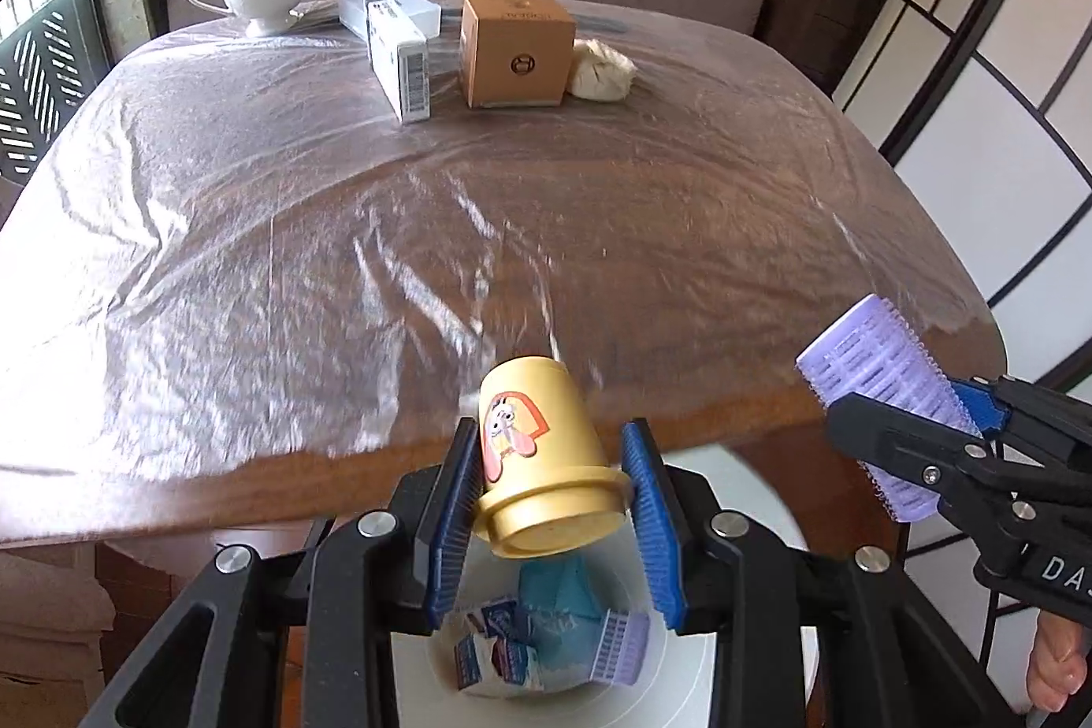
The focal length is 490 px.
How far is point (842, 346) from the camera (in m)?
0.128
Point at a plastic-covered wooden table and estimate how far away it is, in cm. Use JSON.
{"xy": [398, 248], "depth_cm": 18.9}
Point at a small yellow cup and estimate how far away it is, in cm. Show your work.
Pixel: (540, 449)
Opposite edges: (480, 457), (608, 459)
Span in the image = sqrt((608 - 480)^2 + (459 - 457)^2) = 128 px
Actual span: about 2.8 cm
Distance = focal length * actual span / span in the image = 490 * 2.8 / 128 = 10.7 cm
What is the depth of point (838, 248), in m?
0.249
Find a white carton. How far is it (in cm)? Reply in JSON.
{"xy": [398, 71], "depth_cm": 21.2}
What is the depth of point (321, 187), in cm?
20.1
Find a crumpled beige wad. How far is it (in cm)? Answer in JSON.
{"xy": [600, 71], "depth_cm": 26.6}
